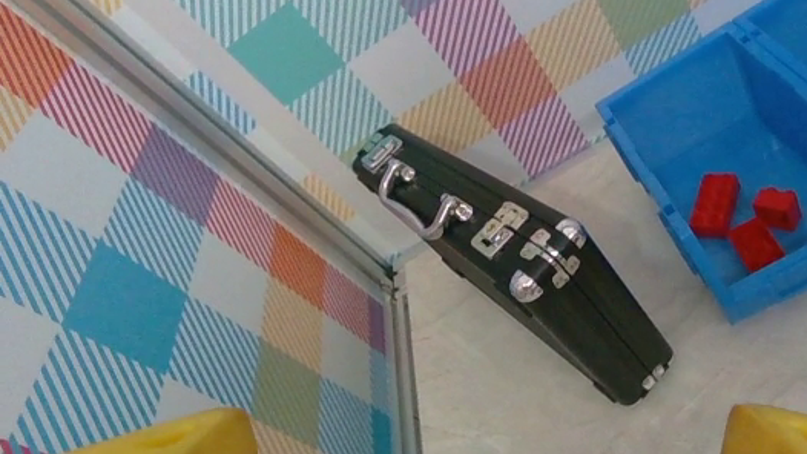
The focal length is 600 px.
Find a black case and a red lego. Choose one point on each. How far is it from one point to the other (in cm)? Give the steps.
Black case: pixel (527, 255), depth ≈ 39.3 cm
Red lego: pixel (714, 207), depth ≈ 56.5 cm
Gap in the image plane ≈ 19.1 cm
Depth gap = 56.5 − 39.3 = 17.2 cm
Straight-line distance = √(gap in the image plane² + depth gap²) = √(19.1² + 17.2²) = 25.7 cm
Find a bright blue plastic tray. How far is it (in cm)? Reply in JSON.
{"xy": [764, 101], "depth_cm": 58.4}
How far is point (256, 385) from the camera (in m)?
0.553
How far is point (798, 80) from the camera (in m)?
0.493
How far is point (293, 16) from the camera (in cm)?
61.1
